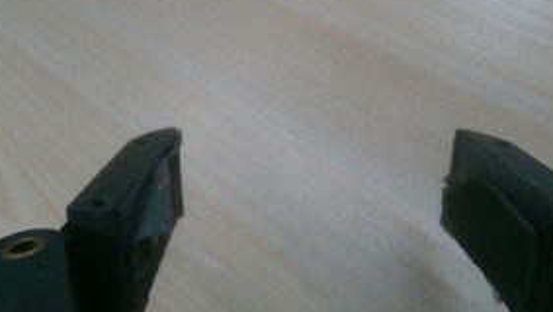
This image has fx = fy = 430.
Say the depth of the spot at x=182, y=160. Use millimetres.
149 mm
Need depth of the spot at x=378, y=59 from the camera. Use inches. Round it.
6 in
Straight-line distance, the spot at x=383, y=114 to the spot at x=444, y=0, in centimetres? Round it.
6 cm
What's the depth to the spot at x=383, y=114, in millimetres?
149 mm
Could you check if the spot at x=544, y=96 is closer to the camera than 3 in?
No
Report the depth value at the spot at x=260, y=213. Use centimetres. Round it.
14 cm
